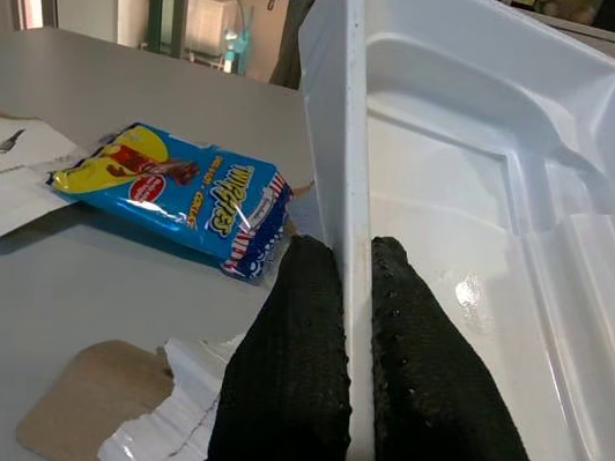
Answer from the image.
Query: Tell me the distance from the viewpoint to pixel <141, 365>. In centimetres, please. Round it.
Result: Approximately 20 cm.
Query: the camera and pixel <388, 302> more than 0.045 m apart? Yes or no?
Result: yes
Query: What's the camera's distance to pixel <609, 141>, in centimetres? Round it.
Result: Estimated at 16 cm.
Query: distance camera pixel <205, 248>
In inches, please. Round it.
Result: It's roughly 11 in from the lens.
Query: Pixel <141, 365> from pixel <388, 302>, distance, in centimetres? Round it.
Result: Around 17 cm.
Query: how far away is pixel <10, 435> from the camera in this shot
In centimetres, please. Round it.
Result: Roughly 17 cm.
